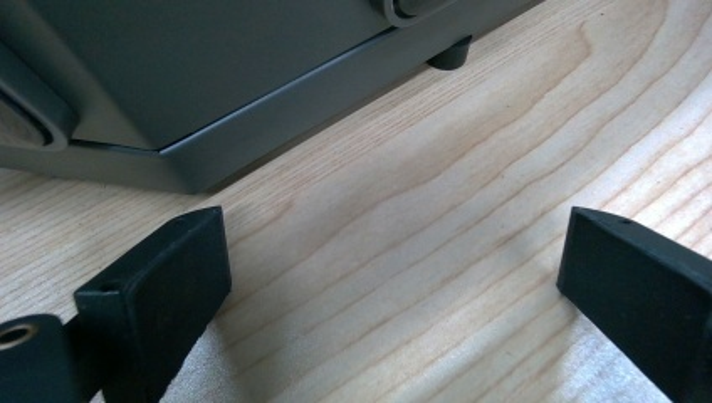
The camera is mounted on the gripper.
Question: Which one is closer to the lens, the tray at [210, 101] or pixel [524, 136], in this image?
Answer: The closer one is the tray at [210, 101].

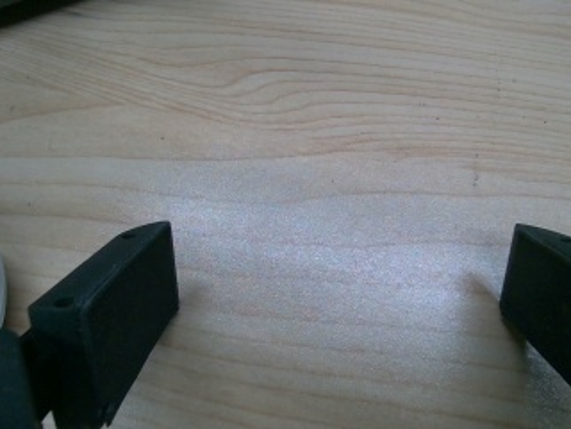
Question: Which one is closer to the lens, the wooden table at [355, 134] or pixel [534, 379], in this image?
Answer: The closer one is pixel [534, 379].

